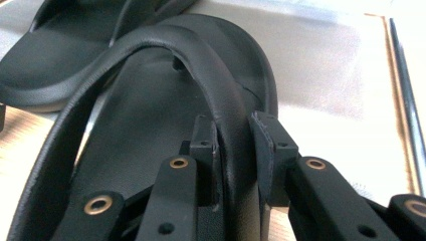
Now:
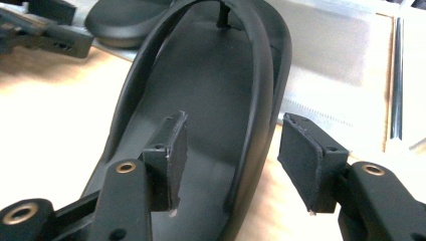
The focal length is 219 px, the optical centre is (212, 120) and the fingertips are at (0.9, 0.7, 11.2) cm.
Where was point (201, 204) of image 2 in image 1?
out of view
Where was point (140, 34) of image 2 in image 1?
[68, 94]
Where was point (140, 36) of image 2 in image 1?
[68, 97]
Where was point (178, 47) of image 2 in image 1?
[125, 103]
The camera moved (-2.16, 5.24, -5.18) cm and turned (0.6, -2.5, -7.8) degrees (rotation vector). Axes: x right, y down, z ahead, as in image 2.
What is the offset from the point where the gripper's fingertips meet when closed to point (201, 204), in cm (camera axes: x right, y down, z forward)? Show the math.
In image 1: out of view, so can't triangulate
Depth ≈ 12.1 cm
Right of the camera = (x - centre x) * depth / focal length = (201 - 212) * 12.1 / 219 = -0.6 cm
Down from the camera = (y - centre y) * depth / focal length = (204 - 120) * 12.1 / 219 = 4.6 cm
From the fingertips = (right, down, depth) - fingertips = (-0.6, 4.6, 12.1) - (0.9, 0.7, 11.2) = (-1.5, 3.9, 0.9) cm
Would closing now pinch that exact spot? no
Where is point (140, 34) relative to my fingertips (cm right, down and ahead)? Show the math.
In image 1: (68, 94)
Lens distortion: small
Corrected for the turn = (68, 94) rotated by (-0.6, 2.5, 7.8) degrees = (86, 79)
Parallax in x = 86 - 140 = -54 px
Pixels from centre = 86 - 212 = -126 px
Depth = (focal length * move right - pixels from centre * move ahead) / parallax = (219 * (-2.16) - (-126) * (-5.18)) / (-54) = (-473.04 - 652.68) / (-54) = -1125.72 / (-54) = 20.8 cm
Right of the camera = (x - centre x) * depth / focal length = (140 - 212) * 20.8 / 219 = -6.8 cm
Down from the camera = (y - centre y) * depth / focal length = (34 - 120) * 20.8 / 219 = -8.2 cm
From the fingertips = (right, down, depth) - fingertips = (-6.8, -8.2, 20.8) - (0.9, 0.7, 11.2) = (-7.7, -8.9, 9.6) cm
Would closing now pinch that exact spot? no
